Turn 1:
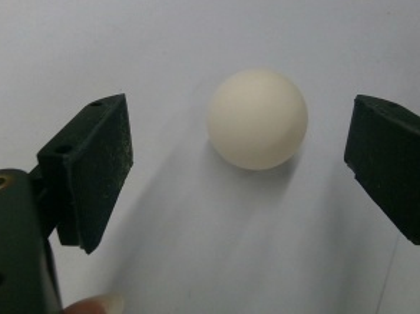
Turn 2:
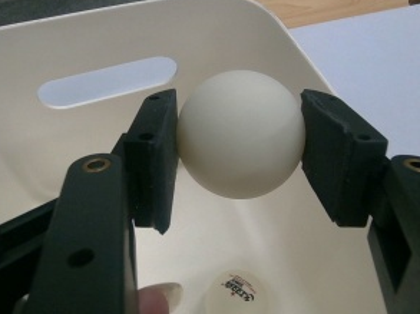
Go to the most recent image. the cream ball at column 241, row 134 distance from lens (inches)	4
